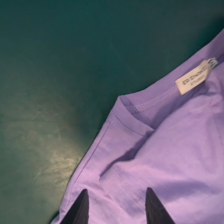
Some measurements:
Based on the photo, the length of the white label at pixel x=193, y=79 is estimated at 50 mm.
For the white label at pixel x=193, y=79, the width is 16 mm.
